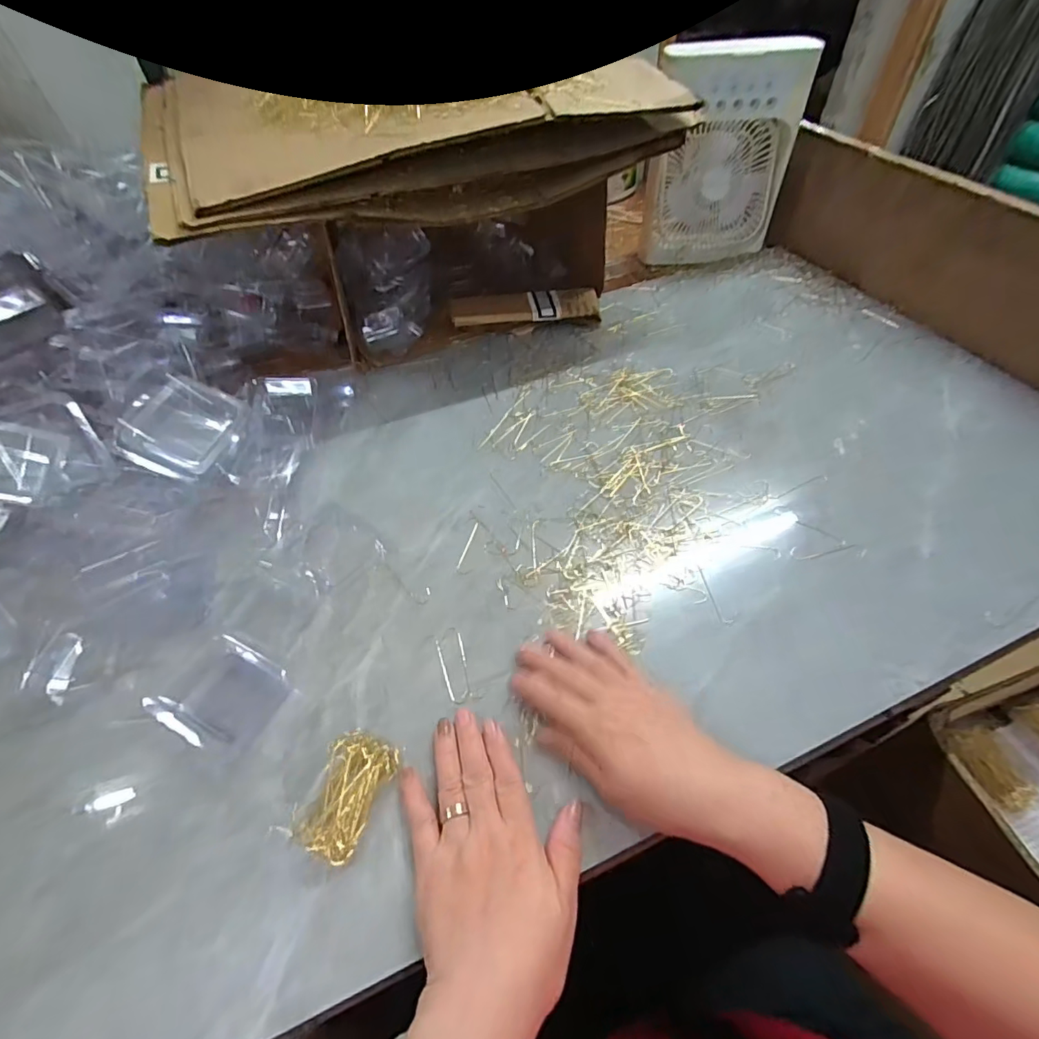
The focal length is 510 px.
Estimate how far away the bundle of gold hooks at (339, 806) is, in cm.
33.6
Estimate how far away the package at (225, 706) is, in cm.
37.8
